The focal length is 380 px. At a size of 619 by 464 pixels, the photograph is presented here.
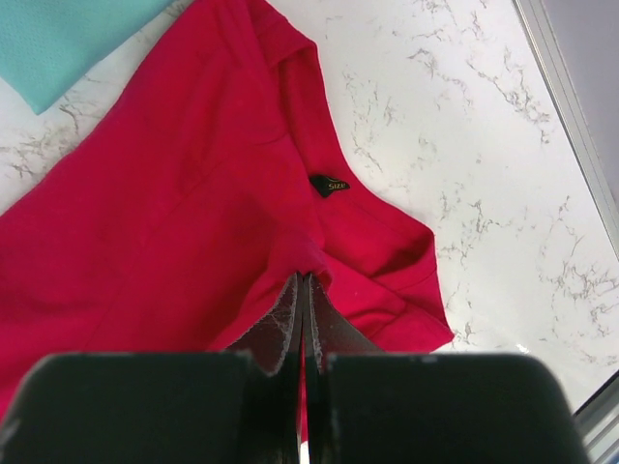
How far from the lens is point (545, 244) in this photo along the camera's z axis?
0.30 m

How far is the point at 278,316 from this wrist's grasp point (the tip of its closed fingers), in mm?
48

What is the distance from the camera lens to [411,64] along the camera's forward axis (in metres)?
0.23

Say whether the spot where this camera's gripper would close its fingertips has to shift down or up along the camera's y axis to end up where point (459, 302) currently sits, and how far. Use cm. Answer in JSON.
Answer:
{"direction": "down", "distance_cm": 3.1}

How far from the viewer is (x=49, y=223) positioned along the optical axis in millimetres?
183

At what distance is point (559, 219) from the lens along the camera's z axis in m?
0.29

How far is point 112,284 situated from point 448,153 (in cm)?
22.0

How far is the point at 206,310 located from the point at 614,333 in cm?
37.2

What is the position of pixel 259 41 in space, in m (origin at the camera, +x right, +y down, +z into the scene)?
(-0.024, -0.097, 0.189)

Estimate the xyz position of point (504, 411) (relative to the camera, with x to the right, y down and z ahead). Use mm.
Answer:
(16, 15, 31)

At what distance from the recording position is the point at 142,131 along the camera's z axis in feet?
0.61

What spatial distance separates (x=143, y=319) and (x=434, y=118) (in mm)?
215

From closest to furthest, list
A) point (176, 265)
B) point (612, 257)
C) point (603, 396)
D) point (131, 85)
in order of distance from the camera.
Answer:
point (131, 85), point (176, 265), point (612, 257), point (603, 396)

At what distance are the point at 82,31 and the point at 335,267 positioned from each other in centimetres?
17.5

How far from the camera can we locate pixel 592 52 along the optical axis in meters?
0.26

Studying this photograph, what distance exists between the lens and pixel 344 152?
229mm

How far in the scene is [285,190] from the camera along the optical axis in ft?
0.69

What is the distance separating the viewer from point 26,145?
18.0 cm

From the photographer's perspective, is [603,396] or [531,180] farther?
[603,396]

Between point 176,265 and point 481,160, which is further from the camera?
point 481,160

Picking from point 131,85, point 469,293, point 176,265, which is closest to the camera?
point 131,85

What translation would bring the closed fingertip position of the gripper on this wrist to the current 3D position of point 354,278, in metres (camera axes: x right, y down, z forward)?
(0.032, 0.009, 0.092)

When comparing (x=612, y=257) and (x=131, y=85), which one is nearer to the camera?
(x=131, y=85)

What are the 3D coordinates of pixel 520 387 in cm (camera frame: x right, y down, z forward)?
(1.8, 1.3, 3.2)

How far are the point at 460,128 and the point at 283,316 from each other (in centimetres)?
20.5

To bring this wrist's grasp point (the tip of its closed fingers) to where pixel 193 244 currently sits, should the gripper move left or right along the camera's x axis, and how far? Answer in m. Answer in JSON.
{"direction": "left", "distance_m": 0.061}

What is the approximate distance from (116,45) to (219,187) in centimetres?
8.0
